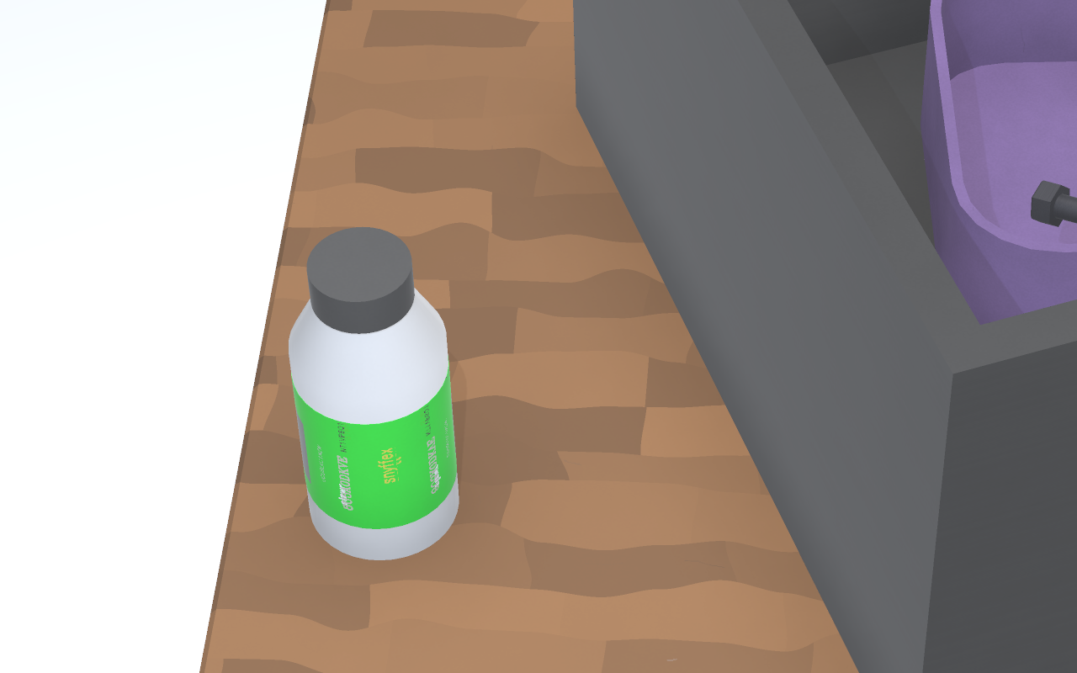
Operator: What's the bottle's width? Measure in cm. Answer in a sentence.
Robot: It measures about 4.6 centimetres.
